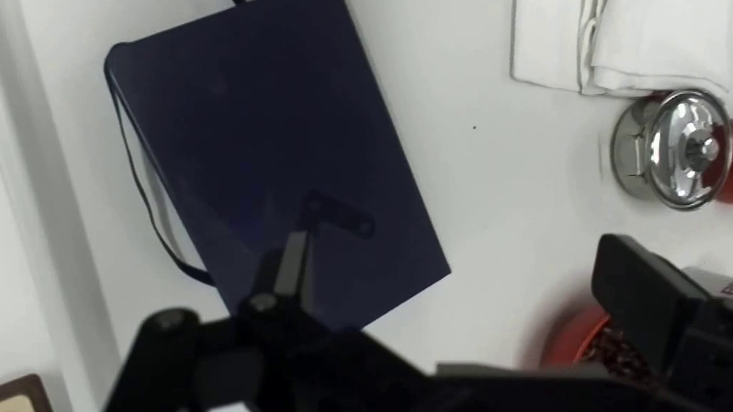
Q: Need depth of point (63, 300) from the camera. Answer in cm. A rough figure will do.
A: 27 cm
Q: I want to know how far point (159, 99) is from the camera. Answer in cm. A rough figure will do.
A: 27 cm
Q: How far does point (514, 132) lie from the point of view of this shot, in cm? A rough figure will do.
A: 40 cm
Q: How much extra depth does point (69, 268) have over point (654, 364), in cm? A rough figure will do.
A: 14 cm
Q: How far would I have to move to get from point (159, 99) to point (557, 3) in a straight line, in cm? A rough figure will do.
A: 30 cm
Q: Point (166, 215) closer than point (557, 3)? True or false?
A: true
